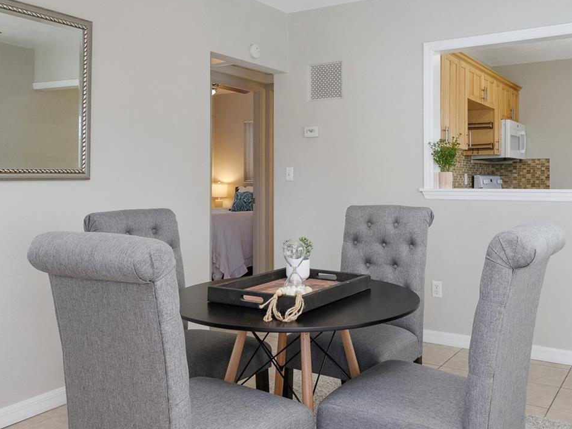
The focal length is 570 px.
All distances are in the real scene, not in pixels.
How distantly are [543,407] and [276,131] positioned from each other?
2.84 m

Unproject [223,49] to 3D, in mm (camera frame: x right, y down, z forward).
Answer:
(-431, -1142, 3936)

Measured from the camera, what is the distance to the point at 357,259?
2.75m

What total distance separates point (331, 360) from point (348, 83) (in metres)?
2.54

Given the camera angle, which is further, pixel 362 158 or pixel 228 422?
pixel 362 158

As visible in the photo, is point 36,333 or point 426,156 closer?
point 36,333

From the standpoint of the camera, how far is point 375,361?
2.24 meters

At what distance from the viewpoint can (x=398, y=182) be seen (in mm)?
4098

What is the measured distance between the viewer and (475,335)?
1.51m

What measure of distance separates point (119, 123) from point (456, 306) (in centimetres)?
250

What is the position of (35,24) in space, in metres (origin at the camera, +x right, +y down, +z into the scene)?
(-1.23, -0.94, 2.85)

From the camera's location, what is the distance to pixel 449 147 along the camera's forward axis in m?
3.92

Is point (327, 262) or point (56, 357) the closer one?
point (56, 357)

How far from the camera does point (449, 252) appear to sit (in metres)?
3.94

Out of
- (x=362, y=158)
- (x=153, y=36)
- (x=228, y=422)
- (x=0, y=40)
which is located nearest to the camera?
(x=228, y=422)

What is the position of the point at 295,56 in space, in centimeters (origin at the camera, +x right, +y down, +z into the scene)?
(8, -128, 455)

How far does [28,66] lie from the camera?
283cm

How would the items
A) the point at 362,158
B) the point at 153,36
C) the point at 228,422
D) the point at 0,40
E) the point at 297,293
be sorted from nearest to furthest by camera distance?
the point at 228,422 → the point at 297,293 → the point at 0,40 → the point at 153,36 → the point at 362,158

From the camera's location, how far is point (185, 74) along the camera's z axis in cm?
367

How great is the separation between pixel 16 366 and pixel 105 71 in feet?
5.20

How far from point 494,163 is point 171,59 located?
431 cm

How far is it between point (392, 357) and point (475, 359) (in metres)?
0.81

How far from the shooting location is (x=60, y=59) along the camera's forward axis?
117 inches
